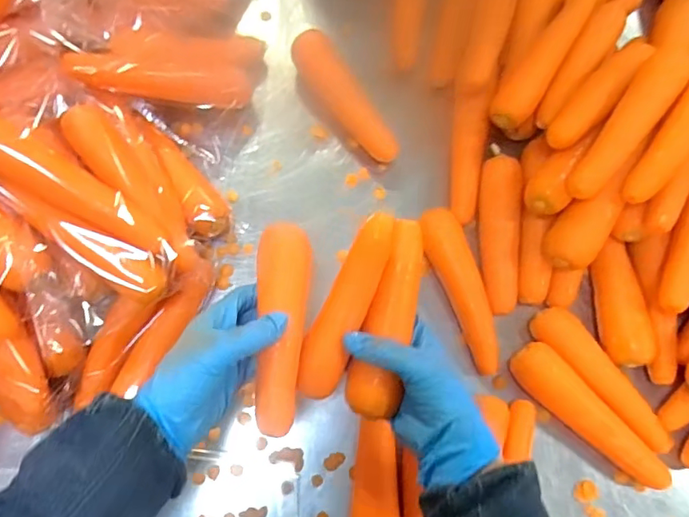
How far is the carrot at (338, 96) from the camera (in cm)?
59.5
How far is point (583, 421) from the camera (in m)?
0.48
